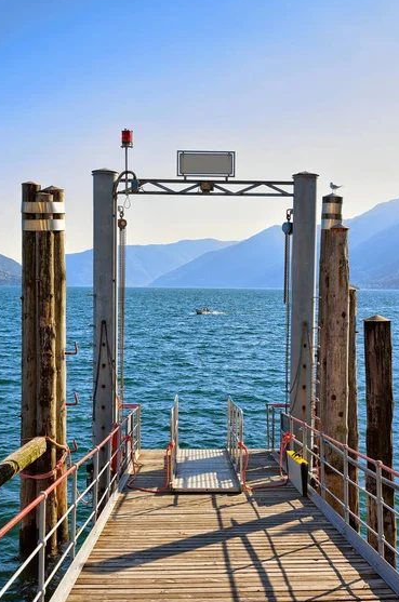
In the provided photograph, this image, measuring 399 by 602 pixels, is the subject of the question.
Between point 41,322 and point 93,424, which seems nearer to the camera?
point 41,322

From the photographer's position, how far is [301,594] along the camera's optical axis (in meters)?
6.79

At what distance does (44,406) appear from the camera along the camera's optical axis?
30.9ft

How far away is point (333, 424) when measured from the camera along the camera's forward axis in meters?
11.1

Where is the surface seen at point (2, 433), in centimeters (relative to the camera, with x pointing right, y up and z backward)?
(-694, -469, -2184)

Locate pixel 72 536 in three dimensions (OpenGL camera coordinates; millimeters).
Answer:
(-1529, -2850, -7470)

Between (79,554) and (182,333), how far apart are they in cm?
6194

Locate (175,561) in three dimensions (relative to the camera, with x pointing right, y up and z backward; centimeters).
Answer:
(-30, -329, -779)

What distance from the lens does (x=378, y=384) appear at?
10.5 m

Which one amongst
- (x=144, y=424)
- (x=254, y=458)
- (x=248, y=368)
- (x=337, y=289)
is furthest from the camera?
(x=248, y=368)

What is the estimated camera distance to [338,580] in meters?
7.15

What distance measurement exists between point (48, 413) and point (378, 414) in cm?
546

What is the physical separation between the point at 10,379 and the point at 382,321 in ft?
90.5

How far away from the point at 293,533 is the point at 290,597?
2086 mm

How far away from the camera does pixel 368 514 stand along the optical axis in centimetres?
1136

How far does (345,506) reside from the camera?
8720 millimetres

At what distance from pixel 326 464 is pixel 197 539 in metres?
3.11

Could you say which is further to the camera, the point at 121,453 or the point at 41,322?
the point at 121,453

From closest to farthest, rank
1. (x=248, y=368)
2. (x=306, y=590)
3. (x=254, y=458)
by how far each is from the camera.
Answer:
1. (x=306, y=590)
2. (x=254, y=458)
3. (x=248, y=368)

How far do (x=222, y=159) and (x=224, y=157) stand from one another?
2.4 inches

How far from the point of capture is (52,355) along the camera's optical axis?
9555 mm

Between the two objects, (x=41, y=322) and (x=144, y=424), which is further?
(x=144, y=424)

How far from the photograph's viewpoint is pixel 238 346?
5558cm
